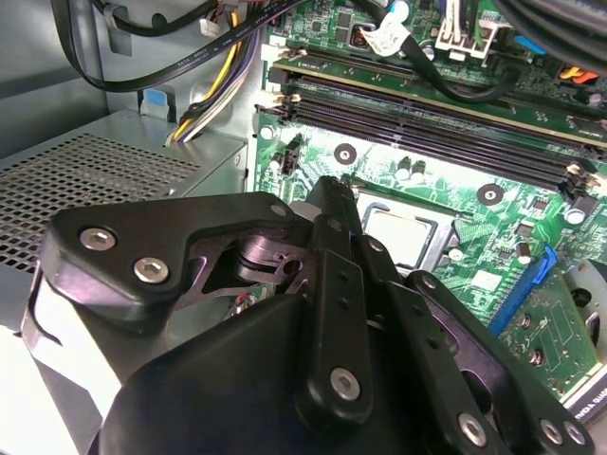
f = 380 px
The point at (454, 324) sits 10.3 centimetres from the camera.
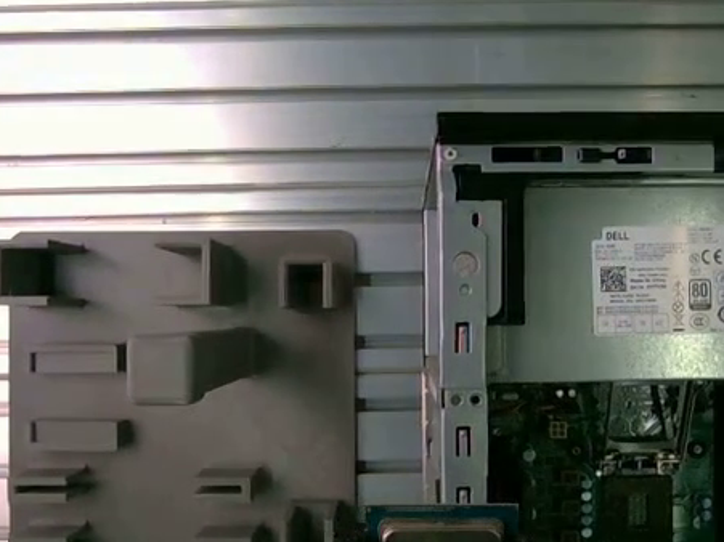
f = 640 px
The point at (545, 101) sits 40.6 centimetres from the camera.
